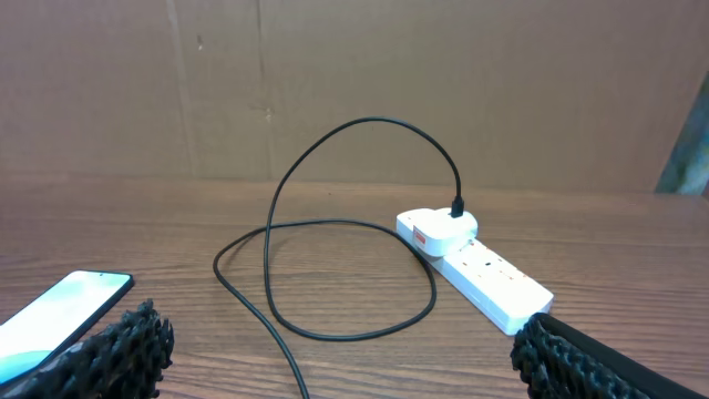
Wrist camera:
Is it the surface at [584, 201] or the surface at [493, 353] that's farther from the camera?
Answer: Looks like the surface at [584, 201].
What's the depth of the surface at [261, 87] in this frame? (in centimetres)
Answer: It's about 58.0 centimeters away.
Which is further into the scene, the surface at [234, 244] or the surface at [68, 140]?
Answer: The more distant is the surface at [68, 140].
Give the depth of the surface at [69, 203] relative to the camera. (in centimetres)
Answer: Its depth is about 56.3 centimeters.
Please tell me the depth of the surface at [473, 78] as seen from the camera. (in centimetres)
Answer: Approximately 54.9 centimeters.
